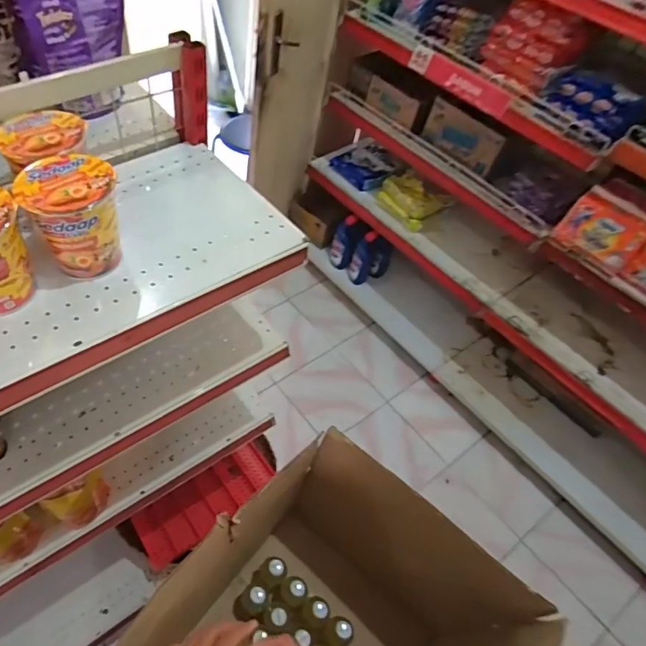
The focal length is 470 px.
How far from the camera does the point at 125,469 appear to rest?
901 mm

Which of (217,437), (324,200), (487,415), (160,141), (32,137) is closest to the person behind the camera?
(32,137)

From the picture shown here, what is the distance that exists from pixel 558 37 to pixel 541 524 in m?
1.334

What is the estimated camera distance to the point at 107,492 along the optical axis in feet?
2.840

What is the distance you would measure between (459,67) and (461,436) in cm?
114.2

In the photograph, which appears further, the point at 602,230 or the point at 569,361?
the point at 569,361

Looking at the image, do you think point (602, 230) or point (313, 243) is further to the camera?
point (313, 243)

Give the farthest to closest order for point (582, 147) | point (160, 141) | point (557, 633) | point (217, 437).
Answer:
point (582, 147) > point (217, 437) > point (160, 141) > point (557, 633)

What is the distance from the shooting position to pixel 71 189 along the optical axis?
0.485 meters

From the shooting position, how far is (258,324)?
0.848m

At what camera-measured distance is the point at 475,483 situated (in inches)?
65.55

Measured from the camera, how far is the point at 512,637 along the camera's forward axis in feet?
2.246

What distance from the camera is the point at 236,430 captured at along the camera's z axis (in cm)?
101.2

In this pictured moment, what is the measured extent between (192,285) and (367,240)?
4.493 feet

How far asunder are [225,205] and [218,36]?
2.301m

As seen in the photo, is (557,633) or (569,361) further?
(569,361)

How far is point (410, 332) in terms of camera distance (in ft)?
6.379

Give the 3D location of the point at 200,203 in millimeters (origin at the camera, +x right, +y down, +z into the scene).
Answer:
(-183, -171, 676)

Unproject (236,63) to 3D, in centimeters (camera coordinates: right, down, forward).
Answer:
(-49.1, -138.7, 260.2)

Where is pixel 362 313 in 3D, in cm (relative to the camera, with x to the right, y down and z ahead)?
(14.0, -3.2, 201.5)

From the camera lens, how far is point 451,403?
1.783m

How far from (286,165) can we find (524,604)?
1547 mm

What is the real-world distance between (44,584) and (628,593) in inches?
64.84
